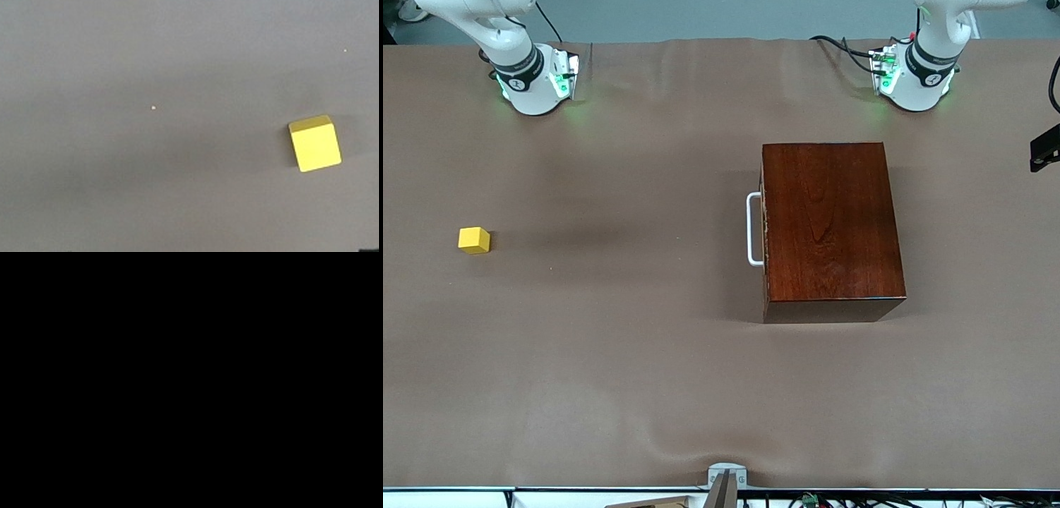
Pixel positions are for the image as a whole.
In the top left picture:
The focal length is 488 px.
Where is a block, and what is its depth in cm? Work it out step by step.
Position in the image: (315, 145)
Edges: (293, 148), (336, 137)
Span in pixels = sqrt((336 - 293)^2 + (148 - 137)^2) = 44 px
True span ≈ 5.2 cm
Distance from the camera = focal length * true span / span in pixels = 488 * 5.2 / 44 = 57.7 cm
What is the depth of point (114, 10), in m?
0.584
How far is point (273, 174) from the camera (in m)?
0.614
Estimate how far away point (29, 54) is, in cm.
59.7
